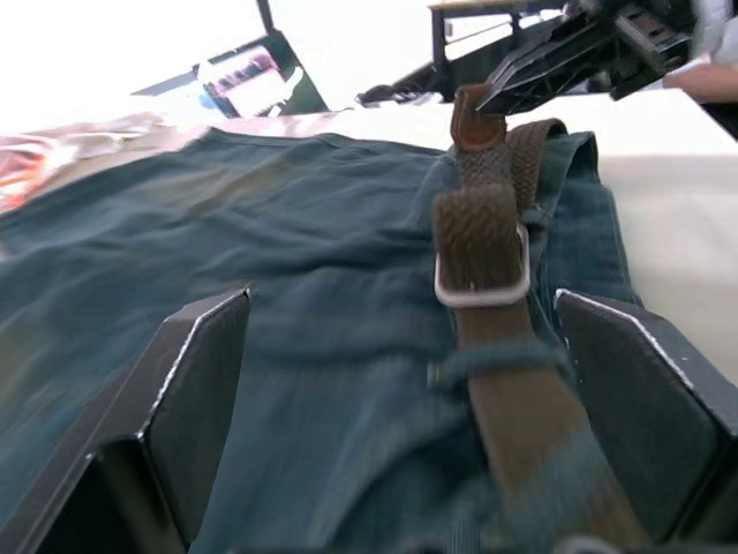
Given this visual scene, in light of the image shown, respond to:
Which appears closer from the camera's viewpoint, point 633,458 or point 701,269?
point 633,458

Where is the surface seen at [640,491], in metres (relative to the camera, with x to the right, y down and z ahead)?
(0.044, 0.035, 0.073)

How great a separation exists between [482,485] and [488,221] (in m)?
0.10

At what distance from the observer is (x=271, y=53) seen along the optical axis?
3.408ft

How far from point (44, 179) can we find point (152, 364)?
566 millimetres

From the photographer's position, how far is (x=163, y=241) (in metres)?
0.33

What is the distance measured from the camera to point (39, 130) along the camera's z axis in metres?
0.54

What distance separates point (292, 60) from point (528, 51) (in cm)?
95.8

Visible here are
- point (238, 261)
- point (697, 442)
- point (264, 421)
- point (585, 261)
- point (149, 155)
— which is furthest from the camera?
point (149, 155)

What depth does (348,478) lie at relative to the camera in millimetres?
150

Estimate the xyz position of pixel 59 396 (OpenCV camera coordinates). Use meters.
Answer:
(-0.148, 0.056, 0.214)

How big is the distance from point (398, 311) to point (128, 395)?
0.556ft

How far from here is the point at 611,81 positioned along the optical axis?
9.72 inches

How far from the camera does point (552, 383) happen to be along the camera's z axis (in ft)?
0.52

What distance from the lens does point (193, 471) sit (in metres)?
0.07

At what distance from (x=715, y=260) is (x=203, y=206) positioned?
0.36 meters

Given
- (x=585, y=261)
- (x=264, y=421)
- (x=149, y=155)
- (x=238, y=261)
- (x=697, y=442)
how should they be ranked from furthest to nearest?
(x=149, y=155)
(x=238, y=261)
(x=585, y=261)
(x=264, y=421)
(x=697, y=442)

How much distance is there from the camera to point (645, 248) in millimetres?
255

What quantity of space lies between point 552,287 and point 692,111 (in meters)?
0.34

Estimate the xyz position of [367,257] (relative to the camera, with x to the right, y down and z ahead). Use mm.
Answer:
(-1, -12, 273)

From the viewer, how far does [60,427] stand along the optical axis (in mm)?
200

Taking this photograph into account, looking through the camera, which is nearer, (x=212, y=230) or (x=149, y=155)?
(x=212, y=230)

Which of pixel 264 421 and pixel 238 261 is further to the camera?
pixel 238 261
